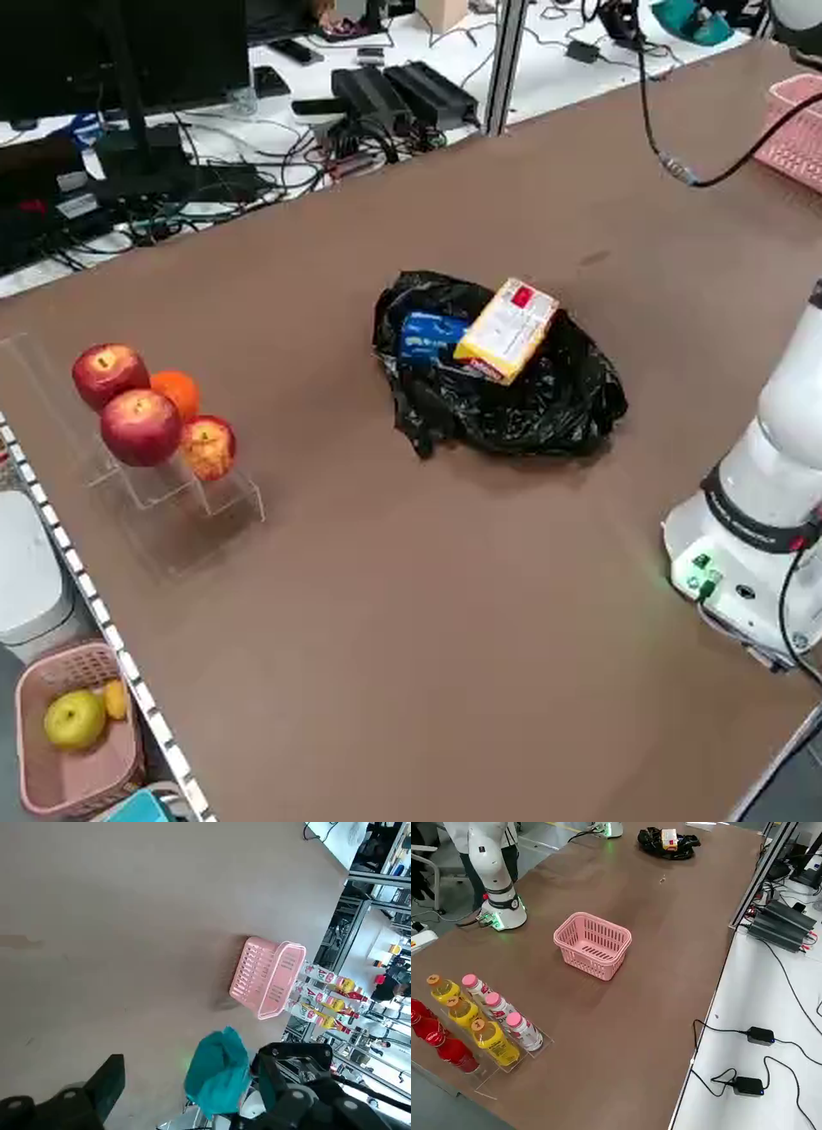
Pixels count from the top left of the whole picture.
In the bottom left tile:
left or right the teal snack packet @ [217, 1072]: Right
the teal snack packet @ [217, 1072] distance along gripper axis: 0.041 meters
